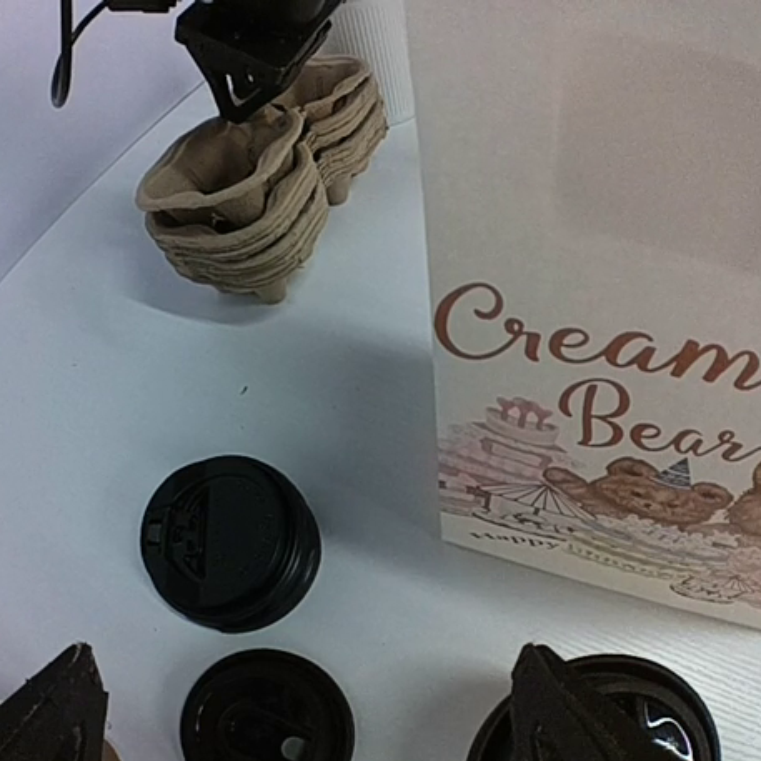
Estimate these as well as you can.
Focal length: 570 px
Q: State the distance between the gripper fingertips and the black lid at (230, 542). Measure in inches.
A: 7.2 inches
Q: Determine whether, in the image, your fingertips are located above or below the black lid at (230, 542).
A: Below
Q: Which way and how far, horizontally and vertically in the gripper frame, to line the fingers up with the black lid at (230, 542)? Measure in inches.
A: Left: 1.6 inches / down: 3.7 inches
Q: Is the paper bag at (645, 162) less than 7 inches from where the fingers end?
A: Yes
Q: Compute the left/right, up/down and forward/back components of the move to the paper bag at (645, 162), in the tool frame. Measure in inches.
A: Right: 2.2 inches / up: 3.5 inches / forward: 1.0 inches
